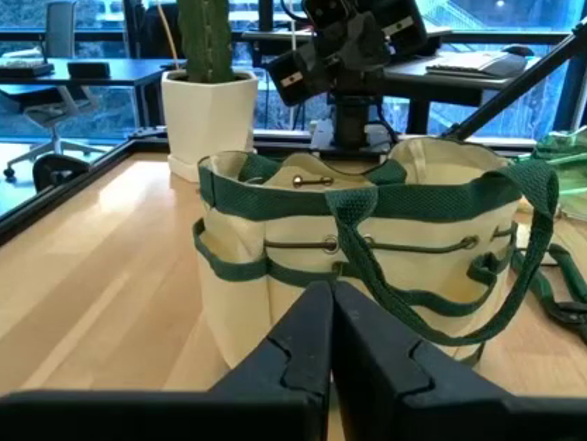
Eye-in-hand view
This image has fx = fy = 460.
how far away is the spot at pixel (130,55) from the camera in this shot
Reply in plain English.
Around 330.6 cm.
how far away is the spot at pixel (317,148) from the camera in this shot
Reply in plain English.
Around 72.8 cm.
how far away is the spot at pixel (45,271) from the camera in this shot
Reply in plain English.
Around 43.3 cm.
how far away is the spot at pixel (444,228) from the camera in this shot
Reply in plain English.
Around 23.7 cm.
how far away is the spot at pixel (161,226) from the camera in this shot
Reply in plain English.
Around 52.6 cm.
